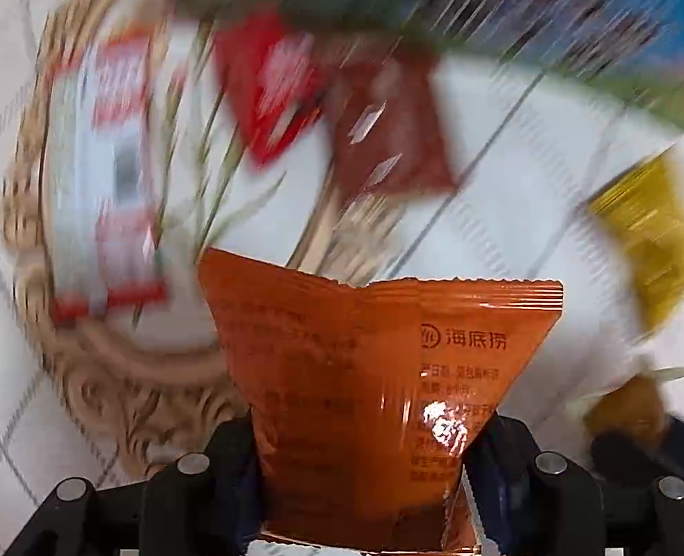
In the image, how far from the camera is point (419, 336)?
3.31 inches

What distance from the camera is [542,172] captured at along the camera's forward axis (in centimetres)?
20.8

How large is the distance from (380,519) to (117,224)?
6.82 inches

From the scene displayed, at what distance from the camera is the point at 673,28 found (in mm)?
131

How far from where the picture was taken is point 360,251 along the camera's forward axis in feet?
0.642

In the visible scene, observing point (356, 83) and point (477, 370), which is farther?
point (356, 83)

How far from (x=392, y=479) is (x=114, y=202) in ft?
0.580

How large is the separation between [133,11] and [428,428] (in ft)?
0.812

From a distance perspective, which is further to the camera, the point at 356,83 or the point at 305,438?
the point at 356,83

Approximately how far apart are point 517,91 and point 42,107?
26.7cm

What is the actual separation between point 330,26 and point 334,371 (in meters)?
0.181

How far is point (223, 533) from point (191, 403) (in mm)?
132

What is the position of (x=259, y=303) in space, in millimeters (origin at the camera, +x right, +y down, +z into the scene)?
(-17, 5, 88)

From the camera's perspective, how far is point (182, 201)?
0.621ft

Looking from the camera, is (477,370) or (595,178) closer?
(477,370)

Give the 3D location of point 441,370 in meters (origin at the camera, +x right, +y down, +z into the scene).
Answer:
(0.020, 0.019, 0.085)

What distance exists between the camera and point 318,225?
195mm

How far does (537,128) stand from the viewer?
210 mm

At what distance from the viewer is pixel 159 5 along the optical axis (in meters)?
0.187

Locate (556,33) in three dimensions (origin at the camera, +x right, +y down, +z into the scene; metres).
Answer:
(0.104, -0.121, 0.165)

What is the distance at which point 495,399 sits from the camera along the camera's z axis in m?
0.085
